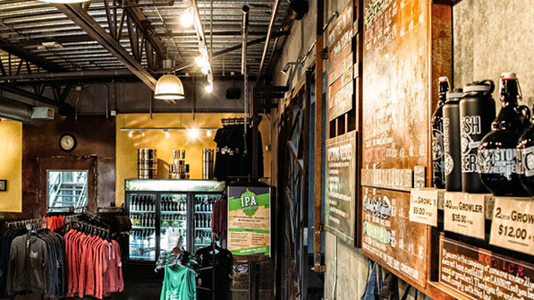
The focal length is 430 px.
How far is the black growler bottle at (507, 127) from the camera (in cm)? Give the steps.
Opposite edges: (506, 73), (501, 196)
Actual span ≈ 24.6 cm
Span in pixels = √((506 − 501)² + (196 − 73)²) = 123 px
Distance = focal length × actual span / span in pixels = 430 × 24.6 / 123 = 86.0 cm
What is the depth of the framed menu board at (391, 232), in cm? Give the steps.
Opposite edges: (406, 191), (407, 282)
Actual span ≈ 34.1 cm
Span in pixels = √((407 − 406)² + (282 − 191)²) = 91 px
Distance = focal length × actual span / span in pixels = 430 × 34.1 / 91 = 161.1 cm
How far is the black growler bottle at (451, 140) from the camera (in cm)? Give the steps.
Opposite edges: (452, 90), (451, 191)
Actual span ≈ 25.2 cm
Span in pixels = √((452 − 451)² + (191 − 90)²) = 101 px
Distance = focal length × actual span / span in pixels = 430 × 25.2 / 101 = 107.3 cm
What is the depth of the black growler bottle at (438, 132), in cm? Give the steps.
Opposite edges: (442, 76), (436, 188)
Actual span ≈ 31.0 cm
Span in pixels = √((442 − 436)² + (188 − 76)²) = 112 px
Distance = focal length × actual span / span in pixels = 430 × 31.0 / 112 = 119.0 cm
